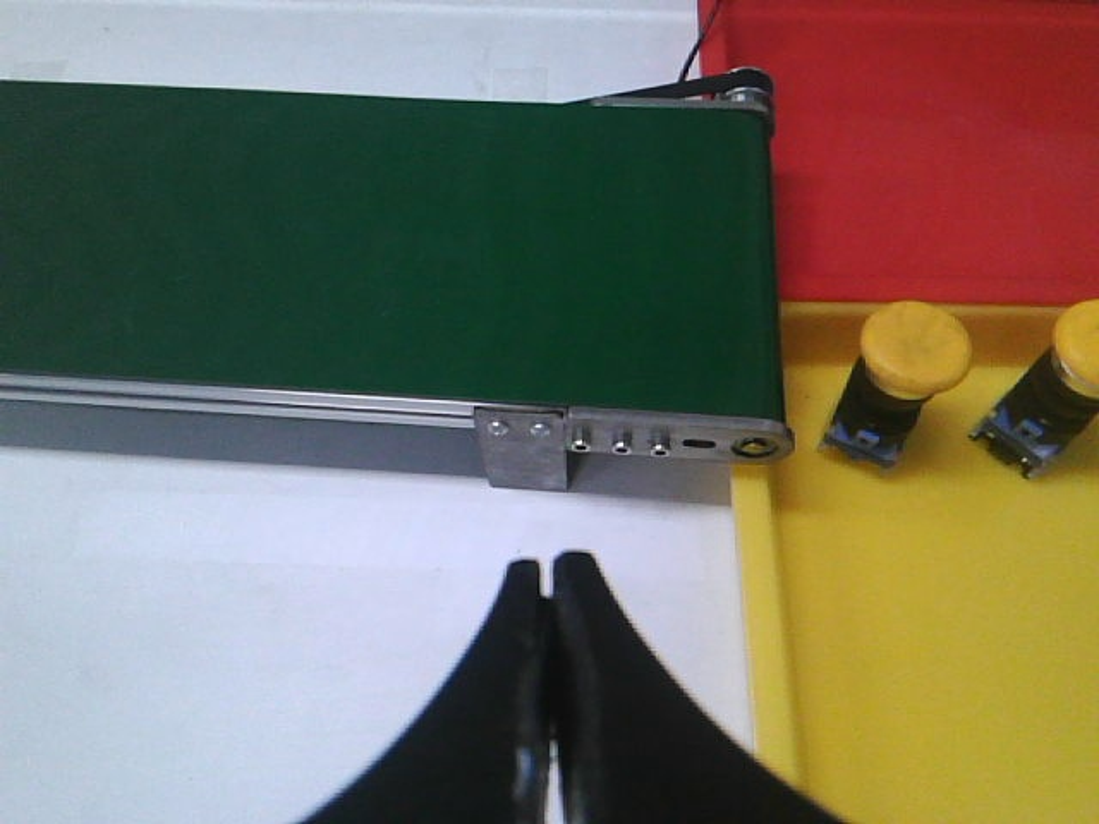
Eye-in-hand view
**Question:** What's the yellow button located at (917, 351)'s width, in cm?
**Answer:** approximately 3.7 cm

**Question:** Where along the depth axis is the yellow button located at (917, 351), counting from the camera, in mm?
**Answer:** approximately 298 mm

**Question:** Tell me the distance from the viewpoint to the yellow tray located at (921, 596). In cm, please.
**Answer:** approximately 33.1 cm

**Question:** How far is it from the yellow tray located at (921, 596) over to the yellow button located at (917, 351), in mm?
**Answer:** approximately 101 mm

